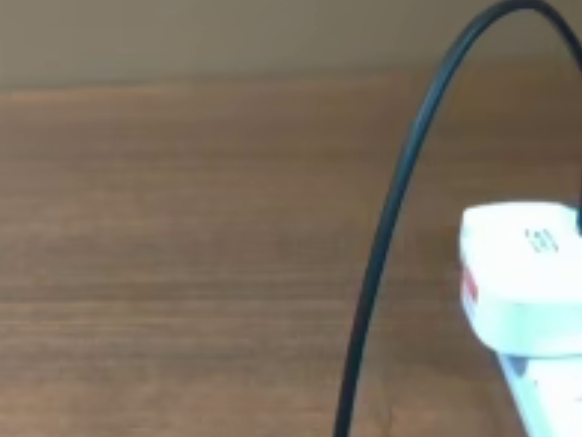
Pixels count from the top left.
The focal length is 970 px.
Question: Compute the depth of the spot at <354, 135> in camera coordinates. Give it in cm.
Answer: Approx. 55.4 centimeters.

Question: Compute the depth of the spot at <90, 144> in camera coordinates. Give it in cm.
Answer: Approx. 55.1 centimeters.

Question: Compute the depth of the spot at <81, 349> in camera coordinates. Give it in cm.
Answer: Approx. 39.4 centimeters.

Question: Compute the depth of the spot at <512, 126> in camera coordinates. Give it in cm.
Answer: Approx. 55.9 centimeters.

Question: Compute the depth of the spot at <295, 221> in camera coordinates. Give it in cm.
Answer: Approx. 47.7 centimeters.

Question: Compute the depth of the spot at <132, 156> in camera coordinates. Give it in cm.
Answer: Approx. 53.6 centimeters.

